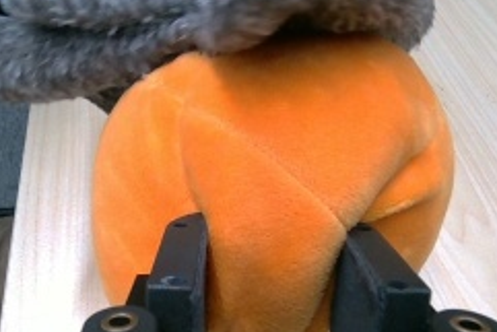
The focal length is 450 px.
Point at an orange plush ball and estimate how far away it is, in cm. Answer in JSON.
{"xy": [285, 139], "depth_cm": 8.7}
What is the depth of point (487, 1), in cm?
41.1
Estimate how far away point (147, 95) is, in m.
0.116
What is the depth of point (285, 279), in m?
0.087
